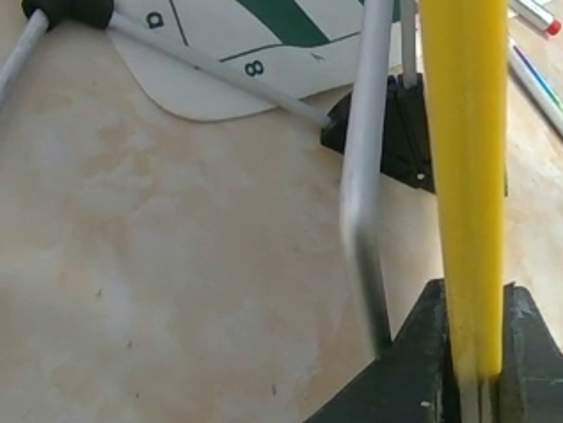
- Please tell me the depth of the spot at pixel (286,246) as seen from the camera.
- Somewhere near 0.246 meters.
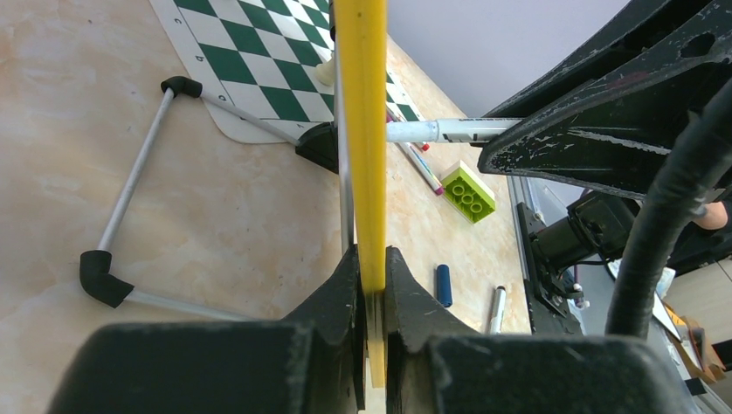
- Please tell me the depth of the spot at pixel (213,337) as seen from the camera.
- Somewhere near 0.034 meters.
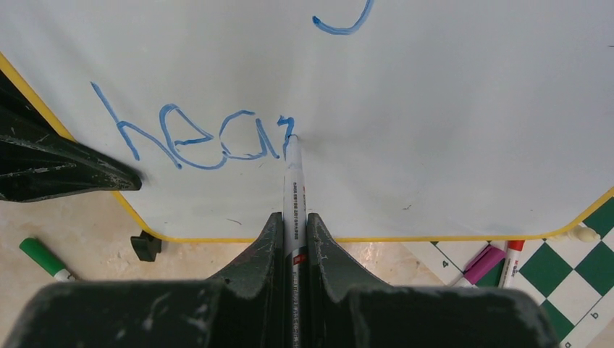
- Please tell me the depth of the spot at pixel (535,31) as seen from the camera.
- Somewhere near 0.124 meters.
